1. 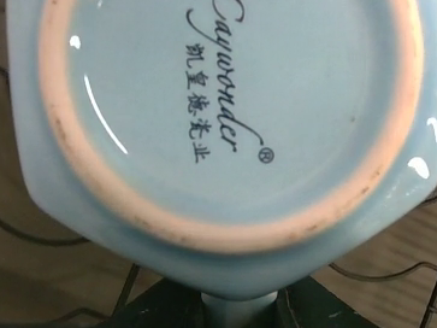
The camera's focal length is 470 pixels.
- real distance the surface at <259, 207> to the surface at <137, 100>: 2.3 cm
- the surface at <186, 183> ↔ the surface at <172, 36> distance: 2.1 cm
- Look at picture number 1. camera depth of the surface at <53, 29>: 6.8 cm
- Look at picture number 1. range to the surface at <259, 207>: 6.5 cm
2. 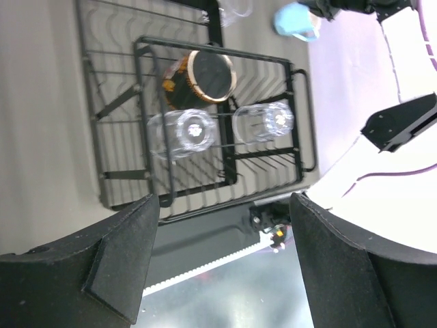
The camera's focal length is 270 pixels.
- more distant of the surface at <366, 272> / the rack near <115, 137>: the rack near <115, 137>
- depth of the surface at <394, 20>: 50.4 cm
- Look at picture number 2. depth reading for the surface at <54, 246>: 7.6 cm
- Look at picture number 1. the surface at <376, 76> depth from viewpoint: 6.7 cm
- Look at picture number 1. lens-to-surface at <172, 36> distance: 6.8 cm
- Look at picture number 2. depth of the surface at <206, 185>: 60.8 cm
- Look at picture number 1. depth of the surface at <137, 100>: 6.7 cm
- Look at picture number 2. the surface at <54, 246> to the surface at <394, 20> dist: 64.4 cm
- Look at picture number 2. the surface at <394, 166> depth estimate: 79.3 cm
